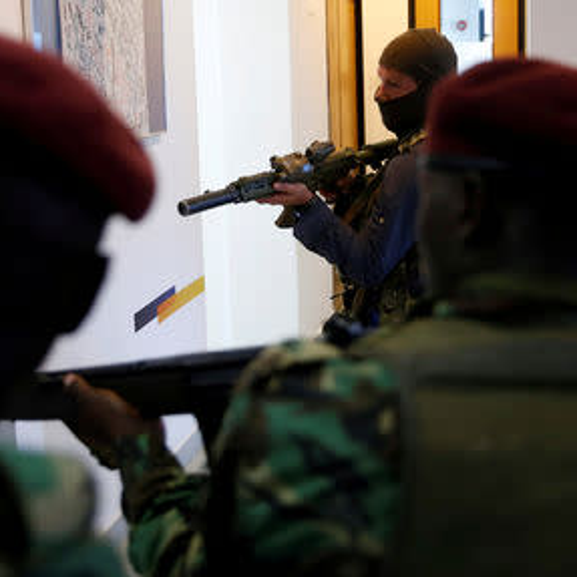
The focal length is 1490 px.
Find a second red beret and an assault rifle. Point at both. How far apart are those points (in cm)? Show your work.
Second red beret: at (549, 127), depth ≈ 160.3 cm
Assault rifle: at (145, 387), depth ≈ 195.2 cm
Difference in the image plane ≈ 55.3 cm
Depth difference = 195.2 − 160.3 = 34.9 cm
Straight-line distance = √(difference in the image plane² + depth difference²) = √(55.3² + 34.9²) = 65.4 cm
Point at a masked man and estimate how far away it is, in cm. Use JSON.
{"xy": [380, 196], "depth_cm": 316.7}
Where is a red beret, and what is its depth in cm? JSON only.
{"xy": [11, 101], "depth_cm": 139.5}
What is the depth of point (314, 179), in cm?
339.0
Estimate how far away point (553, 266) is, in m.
1.625
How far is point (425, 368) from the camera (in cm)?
154.3
